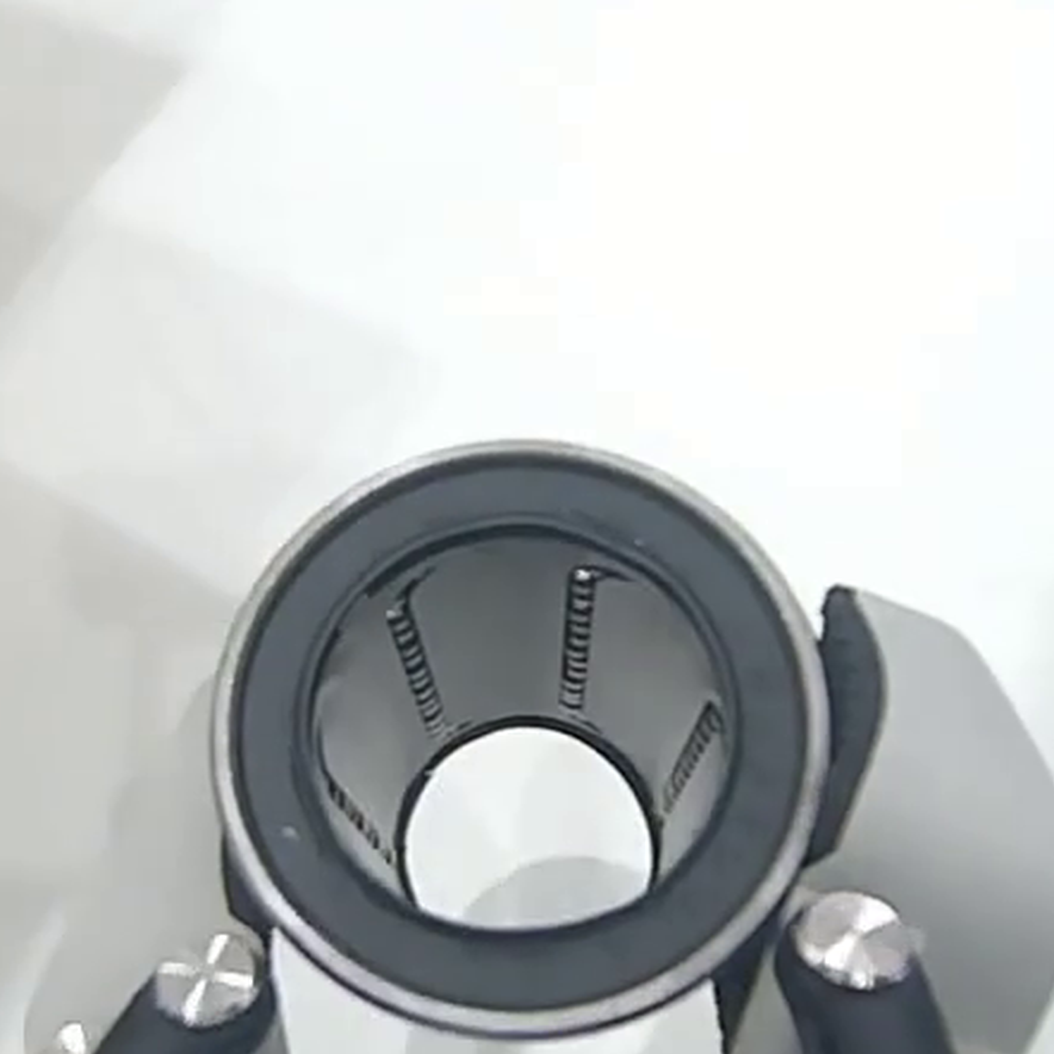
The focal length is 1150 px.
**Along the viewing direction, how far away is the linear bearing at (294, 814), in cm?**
9.5 centimeters

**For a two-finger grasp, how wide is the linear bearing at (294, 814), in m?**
0.051 meters

